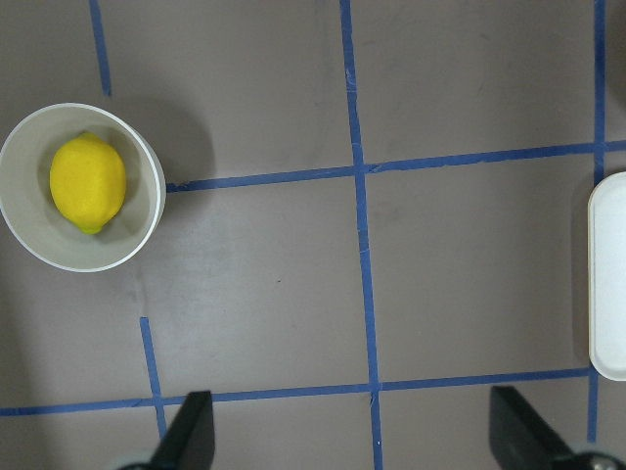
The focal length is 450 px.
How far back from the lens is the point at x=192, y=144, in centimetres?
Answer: About 46.2 centimetres.
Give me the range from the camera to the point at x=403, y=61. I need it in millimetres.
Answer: About 438 millimetres.
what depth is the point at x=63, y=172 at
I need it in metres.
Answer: About 0.418 metres.
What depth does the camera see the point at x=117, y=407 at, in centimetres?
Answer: About 52.0 centimetres.
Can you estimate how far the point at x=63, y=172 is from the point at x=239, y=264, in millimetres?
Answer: About 187 millimetres.
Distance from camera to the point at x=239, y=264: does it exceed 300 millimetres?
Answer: Yes.
